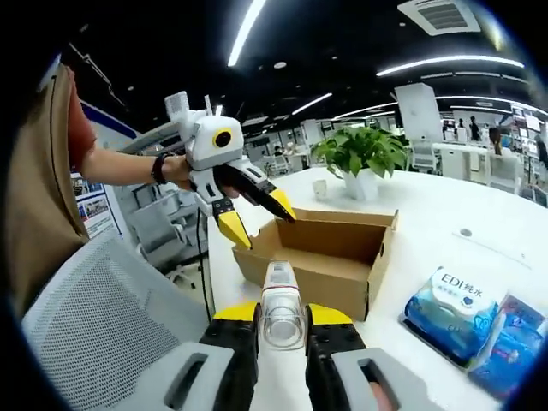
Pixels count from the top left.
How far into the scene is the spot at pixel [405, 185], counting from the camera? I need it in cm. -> 72.3 centimeters.
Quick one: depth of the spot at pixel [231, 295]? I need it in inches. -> About 14.3 inches from the camera.
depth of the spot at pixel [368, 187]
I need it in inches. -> The camera is 26.0 inches from the spot at pixel [368, 187].
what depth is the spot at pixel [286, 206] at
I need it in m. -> About 0.222 meters.
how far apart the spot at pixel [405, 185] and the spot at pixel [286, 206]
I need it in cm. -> Estimated: 78.9 centimeters.
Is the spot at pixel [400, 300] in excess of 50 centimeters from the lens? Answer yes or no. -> No.
